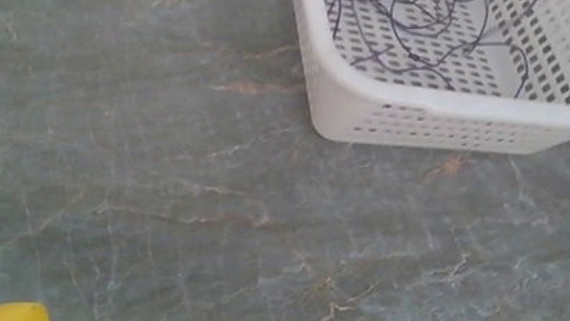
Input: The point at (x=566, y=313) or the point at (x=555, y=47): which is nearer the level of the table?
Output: point at (x=566, y=313)
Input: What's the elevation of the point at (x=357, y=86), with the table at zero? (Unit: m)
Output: 0.105
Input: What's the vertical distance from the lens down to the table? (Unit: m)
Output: 0.310
